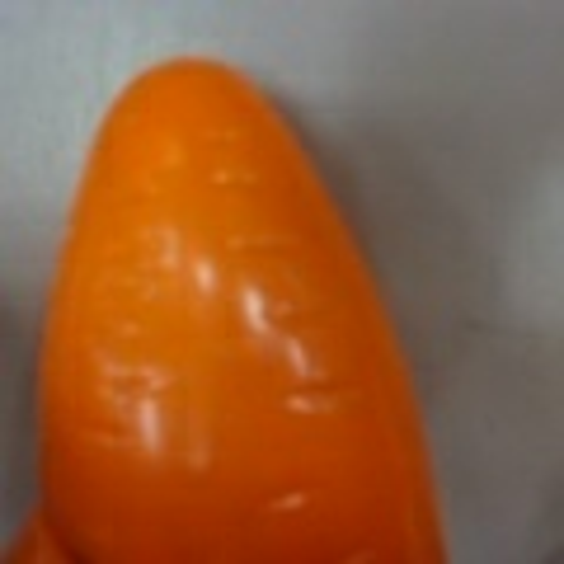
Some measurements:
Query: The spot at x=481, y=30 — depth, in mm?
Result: 85 millimetres
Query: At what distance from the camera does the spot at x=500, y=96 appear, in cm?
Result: 8.6 centimetres
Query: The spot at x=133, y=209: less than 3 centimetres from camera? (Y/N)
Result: N
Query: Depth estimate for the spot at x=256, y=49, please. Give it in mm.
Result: 86 millimetres
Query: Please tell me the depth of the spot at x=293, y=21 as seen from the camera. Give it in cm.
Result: 8.6 centimetres
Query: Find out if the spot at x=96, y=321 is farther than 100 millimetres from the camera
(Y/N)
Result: N
